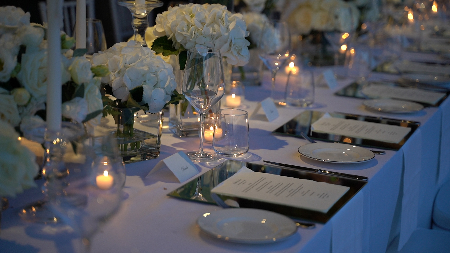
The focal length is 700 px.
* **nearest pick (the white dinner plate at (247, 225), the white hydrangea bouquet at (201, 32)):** The white dinner plate.
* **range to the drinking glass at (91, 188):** 89.3 centimeters.
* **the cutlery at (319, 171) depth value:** 128.3 centimeters.
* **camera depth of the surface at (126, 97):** 125.2 centimeters.
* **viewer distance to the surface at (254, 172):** 125.0 centimeters.
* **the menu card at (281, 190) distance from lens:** 116.3 centimeters.
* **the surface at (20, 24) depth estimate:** 113.0 centimeters.
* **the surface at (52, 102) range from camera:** 103.0 centimeters.
